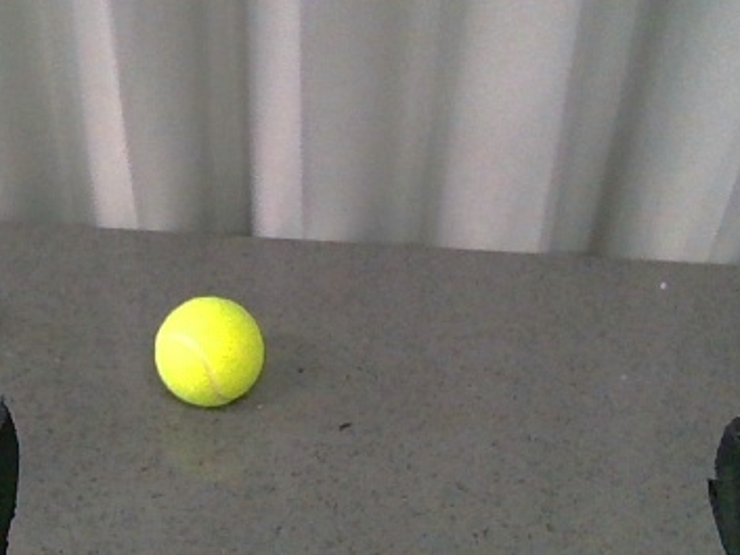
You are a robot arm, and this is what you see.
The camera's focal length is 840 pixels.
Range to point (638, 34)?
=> Depth: 66.5 centimeters.
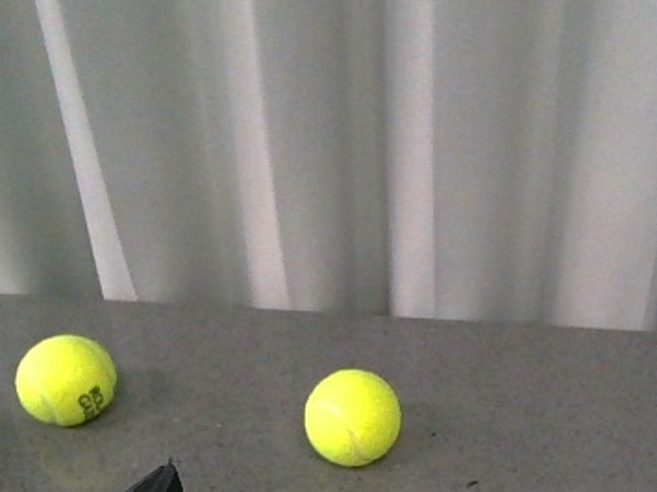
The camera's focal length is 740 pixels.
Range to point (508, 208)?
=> Depth: 67.8 centimeters.
